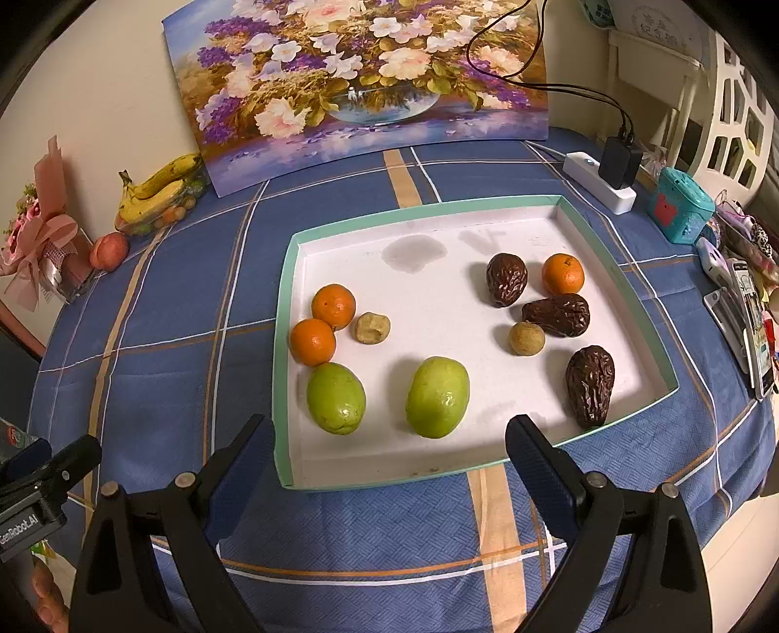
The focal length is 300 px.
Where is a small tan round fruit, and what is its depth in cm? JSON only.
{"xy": [526, 337], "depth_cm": 19.4}
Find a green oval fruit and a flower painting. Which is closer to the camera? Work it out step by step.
Green oval fruit: at (334, 394), depth ~ 18.1 cm
Flower painting: at (285, 86), depth ~ 31.2 cm
Compare the depths: 18.1 < 31.2
Closer: green oval fruit
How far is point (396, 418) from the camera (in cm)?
20.1
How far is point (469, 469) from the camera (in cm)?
15.0
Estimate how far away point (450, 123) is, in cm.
38.1
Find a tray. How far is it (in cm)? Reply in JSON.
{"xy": [415, 264], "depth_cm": 27.0}
